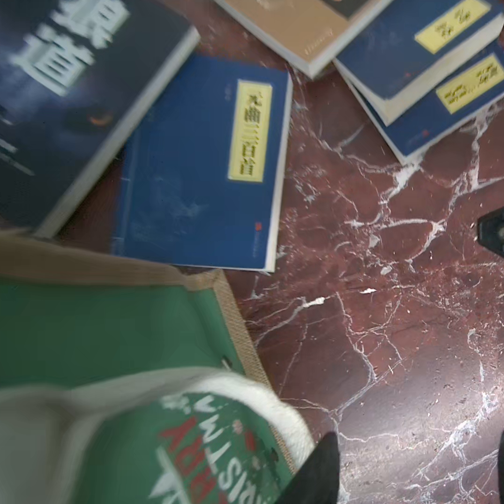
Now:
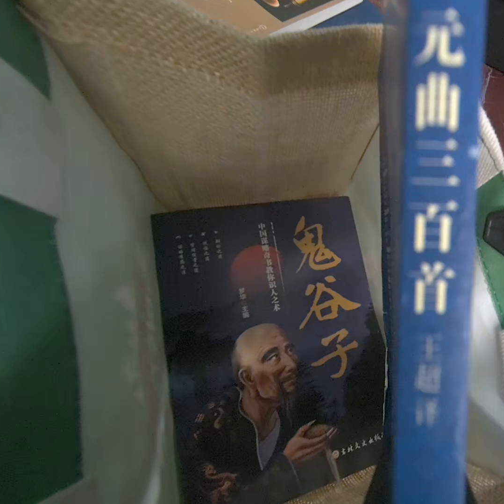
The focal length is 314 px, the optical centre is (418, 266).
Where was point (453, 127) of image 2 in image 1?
moved
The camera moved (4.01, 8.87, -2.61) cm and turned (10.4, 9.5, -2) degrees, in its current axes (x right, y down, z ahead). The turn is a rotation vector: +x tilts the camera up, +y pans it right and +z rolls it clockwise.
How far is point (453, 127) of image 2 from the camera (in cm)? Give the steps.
In image 1: it moved, so can't triangulate
Depth ≈ 4.0 cm
